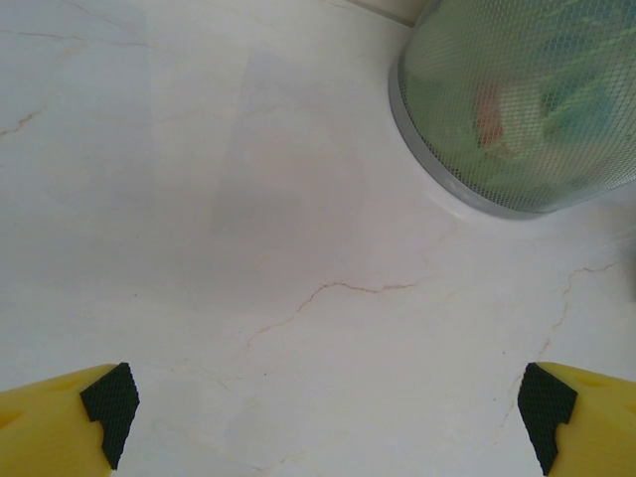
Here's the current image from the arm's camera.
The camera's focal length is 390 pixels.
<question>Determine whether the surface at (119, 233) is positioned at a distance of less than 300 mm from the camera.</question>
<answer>Yes.</answer>
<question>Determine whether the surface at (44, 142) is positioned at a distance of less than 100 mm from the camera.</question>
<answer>No.</answer>
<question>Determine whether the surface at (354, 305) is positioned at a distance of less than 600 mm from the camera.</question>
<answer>Yes.</answer>
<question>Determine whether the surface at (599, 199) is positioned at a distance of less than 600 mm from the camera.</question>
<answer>Yes.</answer>
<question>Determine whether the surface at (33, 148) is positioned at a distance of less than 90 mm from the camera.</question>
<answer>No.</answer>
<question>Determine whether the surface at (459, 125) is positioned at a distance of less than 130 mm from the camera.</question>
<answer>No.</answer>
